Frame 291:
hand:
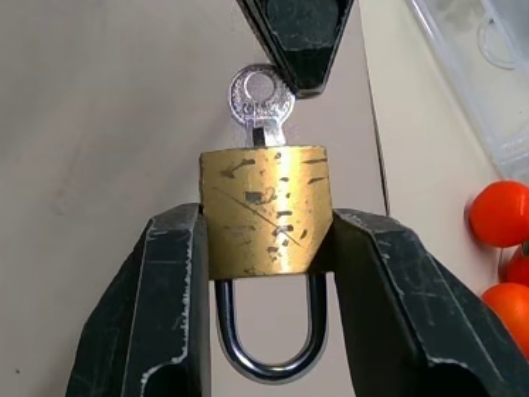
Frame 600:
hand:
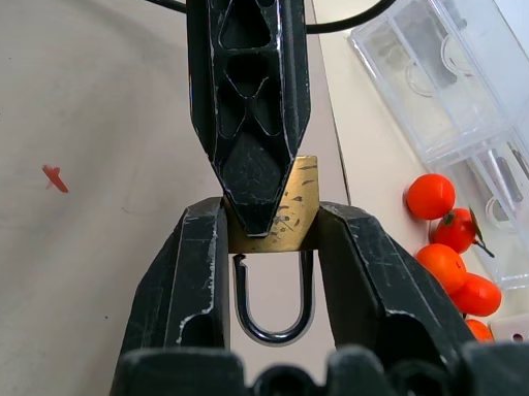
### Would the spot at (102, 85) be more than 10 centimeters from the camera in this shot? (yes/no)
yes

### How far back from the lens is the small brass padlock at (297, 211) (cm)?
10.4

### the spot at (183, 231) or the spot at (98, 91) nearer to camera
spot at (183, 231)

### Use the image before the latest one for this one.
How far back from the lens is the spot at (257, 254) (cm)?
10.0

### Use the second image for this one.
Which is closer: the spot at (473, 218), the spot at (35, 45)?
spot at (35, 45)

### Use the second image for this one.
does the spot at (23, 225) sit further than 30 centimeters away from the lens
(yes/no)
no

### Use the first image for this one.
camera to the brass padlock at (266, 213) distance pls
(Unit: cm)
10.1

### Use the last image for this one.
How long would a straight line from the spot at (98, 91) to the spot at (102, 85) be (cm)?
0.6

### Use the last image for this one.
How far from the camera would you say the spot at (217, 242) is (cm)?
8.0

